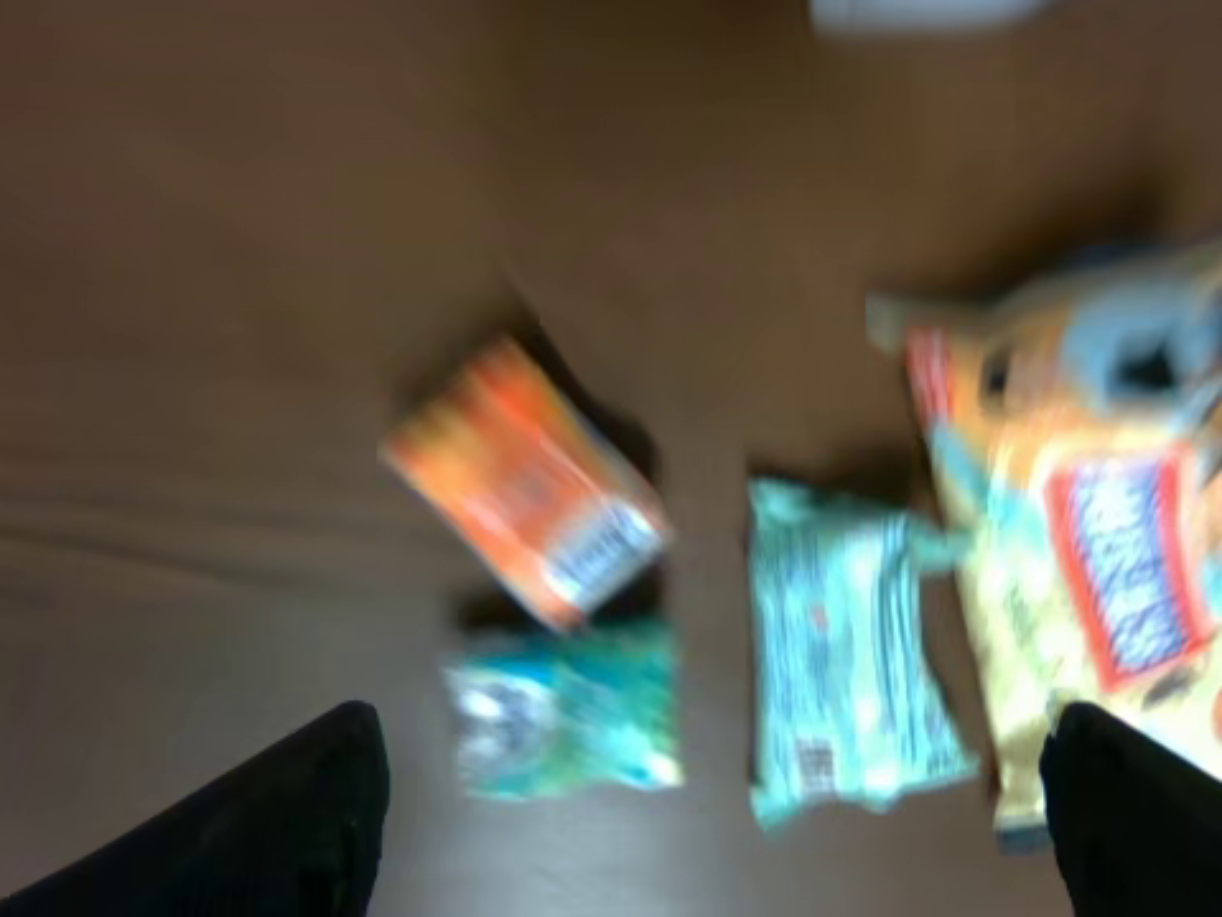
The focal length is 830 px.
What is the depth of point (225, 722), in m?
0.27
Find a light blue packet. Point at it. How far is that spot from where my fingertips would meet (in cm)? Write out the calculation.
Where the fingertips would meet: pixel (698, 752), depth ~ 9.5 cm
Light blue packet: pixel (859, 734), depth ~ 28.0 cm
Ahead = object depth - fingertip depth = 28.0 - 9.5 = 18.5 cm
Right of the fingertips ~ 5.3 cm
Down from the fingertips ~ 6.0 cm
Total distance = sqrt(ahead**2 + right**2 + down**2) = sqrt(18.5**2 + 5.3**2 + 6.0**2) = 20.2 cm
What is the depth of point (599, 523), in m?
0.25
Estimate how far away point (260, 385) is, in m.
0.26
